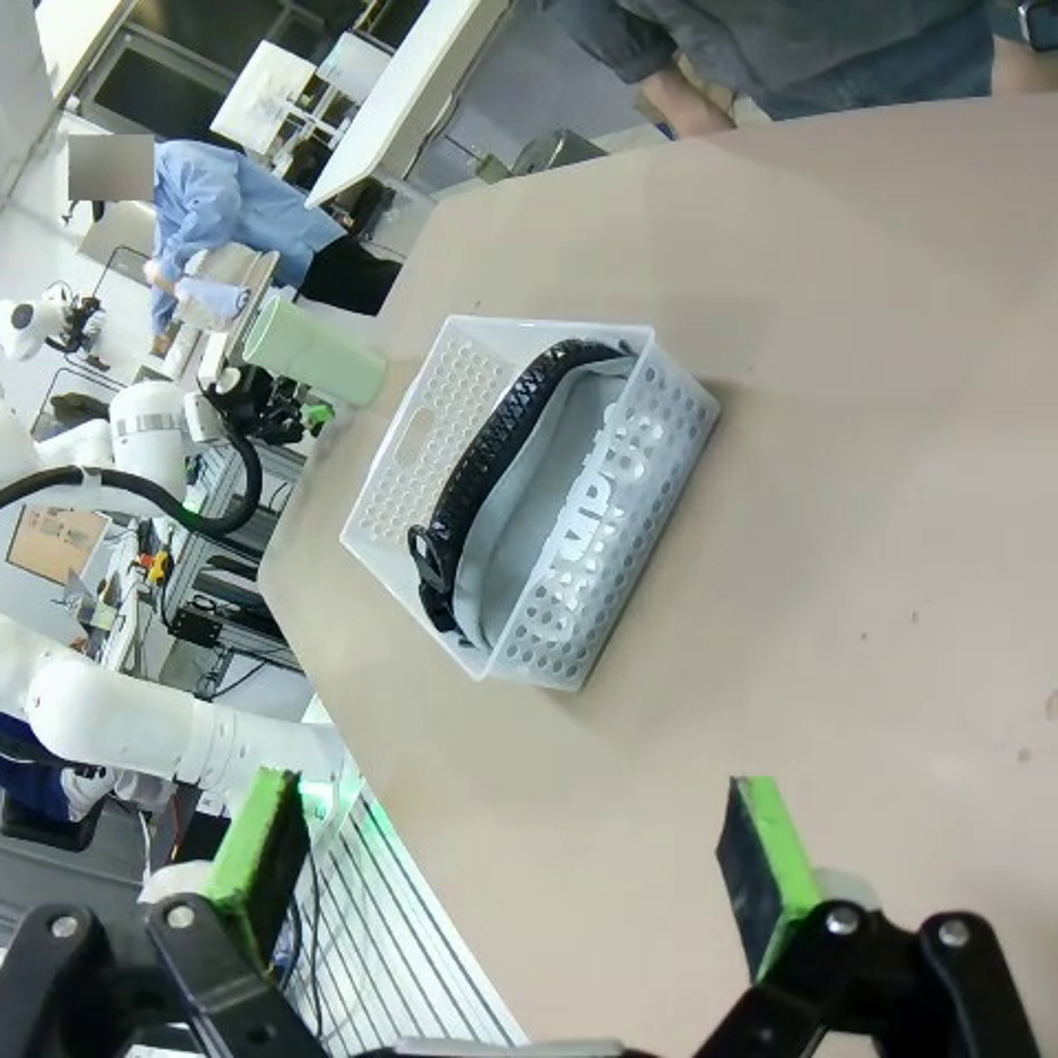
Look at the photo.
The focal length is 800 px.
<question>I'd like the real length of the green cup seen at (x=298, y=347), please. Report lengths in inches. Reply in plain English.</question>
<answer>Best guess, 6.8 in.</answer>
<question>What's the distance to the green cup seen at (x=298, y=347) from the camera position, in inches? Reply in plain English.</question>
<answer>Approximately 35.1 in.</answer>
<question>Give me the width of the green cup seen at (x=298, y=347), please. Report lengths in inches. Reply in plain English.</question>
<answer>About 2.9 in, judging by the image.</answer>
